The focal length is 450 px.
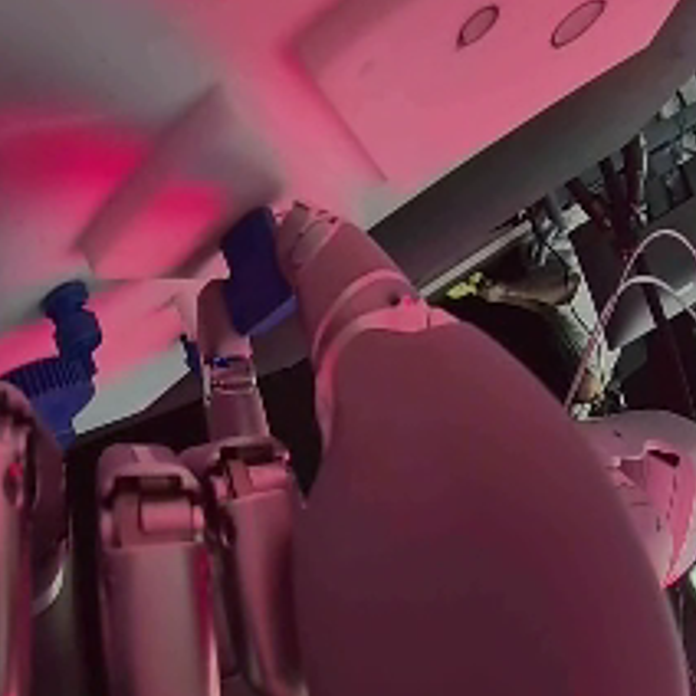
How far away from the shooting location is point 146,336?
191 millimetres

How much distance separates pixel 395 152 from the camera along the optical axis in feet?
0.496

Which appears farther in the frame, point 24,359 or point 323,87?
point 24,359

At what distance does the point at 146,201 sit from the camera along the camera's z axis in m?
0.095

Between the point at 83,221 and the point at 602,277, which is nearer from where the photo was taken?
the point at 83,221

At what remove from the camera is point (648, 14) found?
14.9 cm

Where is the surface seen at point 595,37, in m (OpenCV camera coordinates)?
(0.097, -0.099, 0.145)

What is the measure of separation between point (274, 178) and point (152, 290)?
63 mm

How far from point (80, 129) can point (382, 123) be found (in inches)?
3.25

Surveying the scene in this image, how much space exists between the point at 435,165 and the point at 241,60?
12.5cm

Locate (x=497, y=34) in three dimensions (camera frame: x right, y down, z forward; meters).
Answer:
(0.042, -0.070, 0.109)

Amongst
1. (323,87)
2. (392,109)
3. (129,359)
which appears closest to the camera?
(323,87)

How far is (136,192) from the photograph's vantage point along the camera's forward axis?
94 mm

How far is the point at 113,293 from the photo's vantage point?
0.136m

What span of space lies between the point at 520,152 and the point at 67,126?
0.296 metres

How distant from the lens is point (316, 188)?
0.481ft

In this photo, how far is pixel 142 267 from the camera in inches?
4.55

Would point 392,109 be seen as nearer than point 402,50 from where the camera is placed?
No

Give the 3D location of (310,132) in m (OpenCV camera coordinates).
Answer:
(-0.010, -0.049, 0.121)

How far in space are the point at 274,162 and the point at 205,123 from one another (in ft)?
0.093

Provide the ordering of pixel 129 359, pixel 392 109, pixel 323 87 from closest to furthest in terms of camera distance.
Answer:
pixel 323 87
pixel 392 109
pixel 129 359

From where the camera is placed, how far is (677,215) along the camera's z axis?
1119 millimetres

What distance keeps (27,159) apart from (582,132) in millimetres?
394
